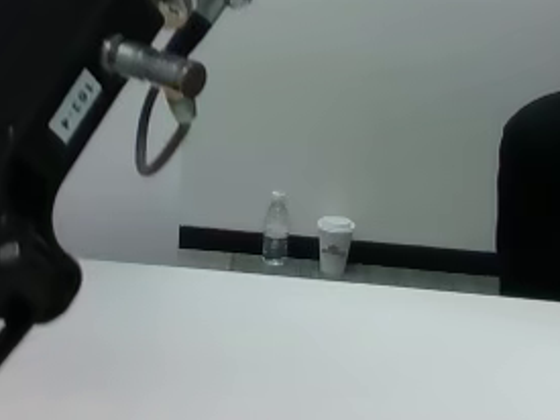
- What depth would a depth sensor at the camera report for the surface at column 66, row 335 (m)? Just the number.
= 0.67
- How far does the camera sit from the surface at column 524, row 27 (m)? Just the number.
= 2.67
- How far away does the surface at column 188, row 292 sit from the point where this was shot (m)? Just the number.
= 0.74
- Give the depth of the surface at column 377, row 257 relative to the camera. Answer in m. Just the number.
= 2.93
